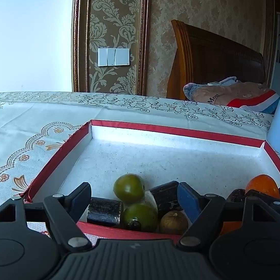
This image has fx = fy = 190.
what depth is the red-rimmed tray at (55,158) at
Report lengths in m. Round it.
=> 0.22
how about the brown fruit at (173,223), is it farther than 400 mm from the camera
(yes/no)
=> no
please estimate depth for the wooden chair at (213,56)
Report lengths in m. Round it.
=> 1.26
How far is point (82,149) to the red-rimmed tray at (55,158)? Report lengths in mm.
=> 70
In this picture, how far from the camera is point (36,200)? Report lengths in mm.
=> 173
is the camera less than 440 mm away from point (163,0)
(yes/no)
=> no
